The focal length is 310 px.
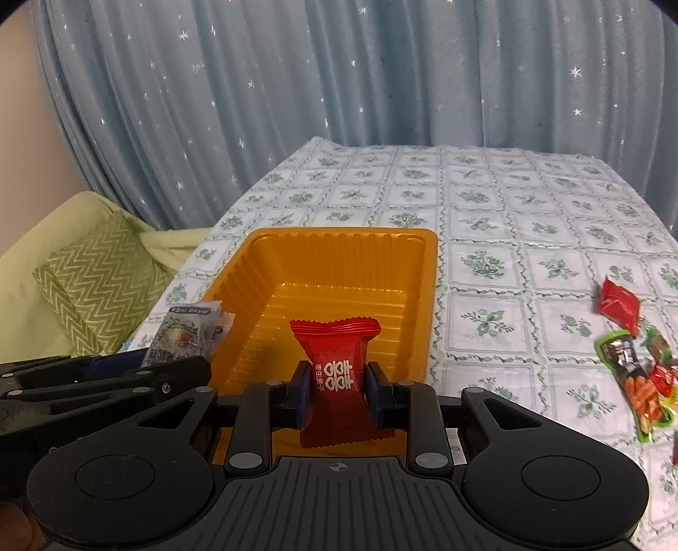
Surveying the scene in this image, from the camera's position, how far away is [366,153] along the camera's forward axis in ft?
2.252

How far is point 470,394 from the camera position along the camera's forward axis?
8.4cm

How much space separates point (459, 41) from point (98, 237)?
1195 mm

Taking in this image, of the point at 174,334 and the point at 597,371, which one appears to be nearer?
the point at 174,334

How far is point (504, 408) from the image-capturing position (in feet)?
0.246

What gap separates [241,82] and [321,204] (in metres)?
0.519

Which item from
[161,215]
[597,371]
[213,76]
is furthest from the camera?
[161,215]

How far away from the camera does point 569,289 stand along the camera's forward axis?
294mm

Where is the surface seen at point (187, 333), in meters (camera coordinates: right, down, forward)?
(-0.093, 0.025, 0.178)

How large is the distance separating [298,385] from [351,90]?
0.791 meters

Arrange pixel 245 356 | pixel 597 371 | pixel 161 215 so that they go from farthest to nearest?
pixel 161 215, pixel 245 356, pixel 597 371

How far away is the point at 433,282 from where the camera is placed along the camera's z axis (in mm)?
259

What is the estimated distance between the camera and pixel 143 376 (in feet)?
0.381

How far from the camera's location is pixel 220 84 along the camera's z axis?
70.6cm

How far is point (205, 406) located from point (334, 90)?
82.3cm

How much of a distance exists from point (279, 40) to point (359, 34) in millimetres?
200

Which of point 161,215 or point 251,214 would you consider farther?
point 161,215

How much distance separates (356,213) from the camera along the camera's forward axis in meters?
0.474

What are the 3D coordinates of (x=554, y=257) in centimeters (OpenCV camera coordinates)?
(27.3, -4.5, 33.2)

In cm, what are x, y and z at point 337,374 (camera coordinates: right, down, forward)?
(0.0, 3.4, 13.1)

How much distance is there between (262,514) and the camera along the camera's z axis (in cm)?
4.2

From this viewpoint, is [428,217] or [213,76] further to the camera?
[213,76]

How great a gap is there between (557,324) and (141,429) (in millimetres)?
342
